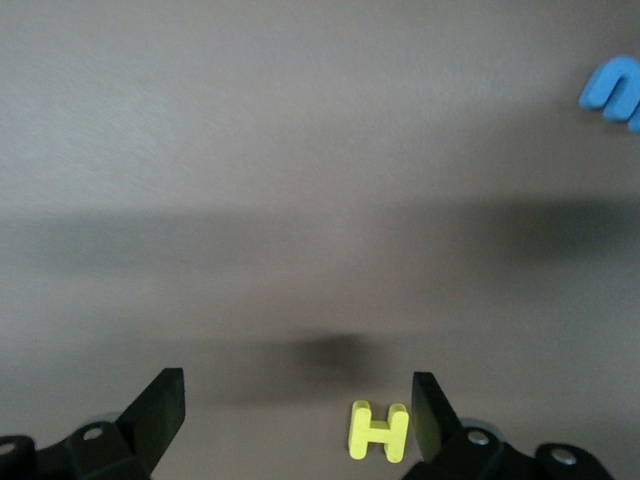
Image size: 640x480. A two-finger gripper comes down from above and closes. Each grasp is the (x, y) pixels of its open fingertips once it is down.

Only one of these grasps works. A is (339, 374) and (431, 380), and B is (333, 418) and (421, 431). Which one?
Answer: B

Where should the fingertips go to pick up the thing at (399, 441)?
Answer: [[329, 422], [423, 431]]

